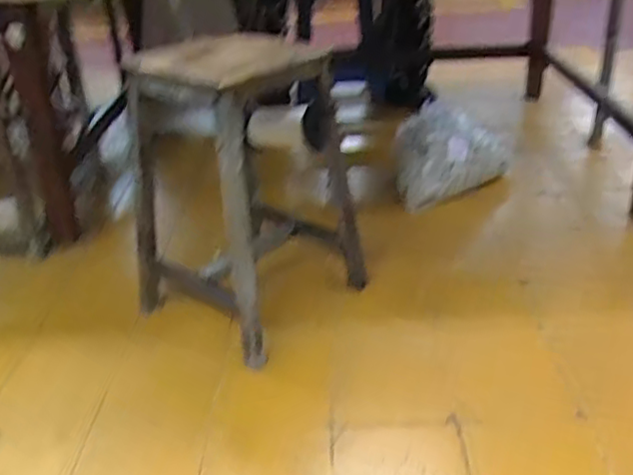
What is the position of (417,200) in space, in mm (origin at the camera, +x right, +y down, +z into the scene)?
(265, -98, 1710)

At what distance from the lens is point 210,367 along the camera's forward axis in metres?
1.105

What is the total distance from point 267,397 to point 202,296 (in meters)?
0.231

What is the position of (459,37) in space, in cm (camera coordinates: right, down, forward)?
(48.1, -67.2, 219.3)

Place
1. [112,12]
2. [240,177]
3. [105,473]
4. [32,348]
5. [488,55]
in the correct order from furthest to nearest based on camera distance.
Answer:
[488,55] > [112,12] > [32,348] > [240,177] > [105,473]

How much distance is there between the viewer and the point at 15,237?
156.0cm

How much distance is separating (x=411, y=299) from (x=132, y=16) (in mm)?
1294

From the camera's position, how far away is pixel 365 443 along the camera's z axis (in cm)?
99.0

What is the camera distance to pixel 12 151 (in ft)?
4.832

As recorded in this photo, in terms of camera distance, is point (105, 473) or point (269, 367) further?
point (269, 367)

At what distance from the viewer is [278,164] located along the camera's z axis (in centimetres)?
162.0

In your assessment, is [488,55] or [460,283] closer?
[460,283]

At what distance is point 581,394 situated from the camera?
45.71 inches

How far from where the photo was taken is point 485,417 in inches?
42.73

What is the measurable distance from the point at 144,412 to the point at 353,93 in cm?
171.2

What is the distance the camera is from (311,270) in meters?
1.376

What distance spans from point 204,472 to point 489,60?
1877 mm

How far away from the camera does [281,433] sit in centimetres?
103.7

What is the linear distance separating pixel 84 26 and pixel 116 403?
4.440 feet

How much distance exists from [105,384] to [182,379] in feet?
0.401

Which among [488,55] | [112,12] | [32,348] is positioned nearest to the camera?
[32,348]

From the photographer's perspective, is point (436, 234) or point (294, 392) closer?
point (294, 392)

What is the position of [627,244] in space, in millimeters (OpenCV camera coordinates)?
(701, 17, 1472)
